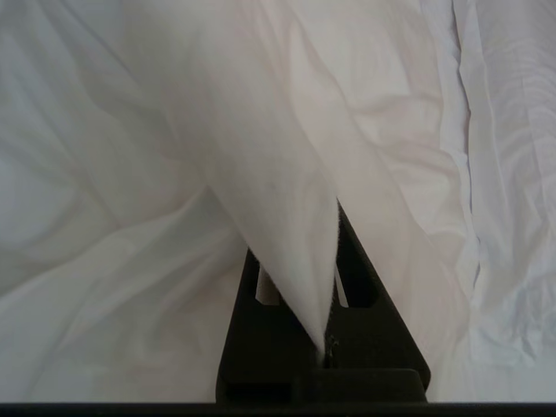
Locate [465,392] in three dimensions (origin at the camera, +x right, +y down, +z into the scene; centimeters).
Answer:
(23.3, 22.9, 46.7)

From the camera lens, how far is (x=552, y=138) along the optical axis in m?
0.568

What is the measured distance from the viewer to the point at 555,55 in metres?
0.694

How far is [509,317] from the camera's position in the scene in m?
0.492

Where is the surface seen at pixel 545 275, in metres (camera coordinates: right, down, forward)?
(0.346, 0.087, 0.487)

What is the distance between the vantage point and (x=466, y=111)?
2.150 ft

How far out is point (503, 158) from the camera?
0.577 meters

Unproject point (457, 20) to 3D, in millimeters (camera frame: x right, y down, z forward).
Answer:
(350, -367, 734)

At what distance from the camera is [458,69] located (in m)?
0.693

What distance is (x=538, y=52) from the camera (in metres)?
0.658

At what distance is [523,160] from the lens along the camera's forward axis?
56.1 centimetres

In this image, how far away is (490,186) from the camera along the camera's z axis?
22.53 inches
